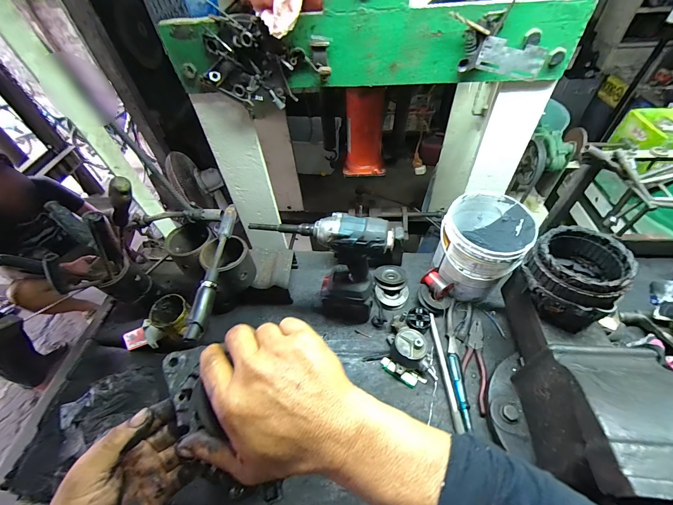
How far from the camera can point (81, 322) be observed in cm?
198.9

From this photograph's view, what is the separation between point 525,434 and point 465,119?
84.7 cm

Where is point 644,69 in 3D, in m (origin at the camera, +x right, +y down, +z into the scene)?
(1.337, -0.792, 1.281)

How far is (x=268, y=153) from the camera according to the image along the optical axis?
1049 millimetres

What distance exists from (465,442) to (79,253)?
2.25m

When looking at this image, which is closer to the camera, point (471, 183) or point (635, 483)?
point (635, 483)

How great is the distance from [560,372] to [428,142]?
2254mm

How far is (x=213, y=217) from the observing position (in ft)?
1.95

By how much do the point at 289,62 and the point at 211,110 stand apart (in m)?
0.24

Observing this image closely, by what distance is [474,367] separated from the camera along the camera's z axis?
0.62m

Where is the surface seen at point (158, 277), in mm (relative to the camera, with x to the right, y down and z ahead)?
(-455, 63, 753)

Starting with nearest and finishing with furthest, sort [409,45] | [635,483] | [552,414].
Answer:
1. [635,483]
2. [552,414]
3. [409,45]

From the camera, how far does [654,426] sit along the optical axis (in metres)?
0.32

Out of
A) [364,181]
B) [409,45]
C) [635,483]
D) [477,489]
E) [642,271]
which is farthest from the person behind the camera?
[364,181]

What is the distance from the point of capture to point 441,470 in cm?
19.6

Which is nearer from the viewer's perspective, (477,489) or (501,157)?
(477,489)

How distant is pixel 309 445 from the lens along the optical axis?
20.4 cm

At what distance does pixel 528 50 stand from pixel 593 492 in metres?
0.65

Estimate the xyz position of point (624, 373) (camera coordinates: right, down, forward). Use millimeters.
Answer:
(393, 165, 402)

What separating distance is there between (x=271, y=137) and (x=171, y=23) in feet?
1.56

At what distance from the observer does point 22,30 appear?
41.5cm

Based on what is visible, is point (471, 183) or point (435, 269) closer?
point (435, 269)

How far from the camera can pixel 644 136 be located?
0.96 metres
